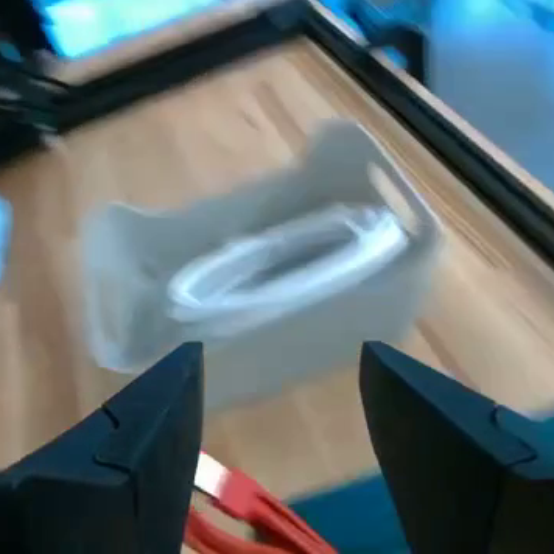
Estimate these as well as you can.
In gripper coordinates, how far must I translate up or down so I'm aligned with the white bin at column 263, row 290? Down: 0.038 m
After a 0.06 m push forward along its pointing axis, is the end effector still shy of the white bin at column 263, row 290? Yes
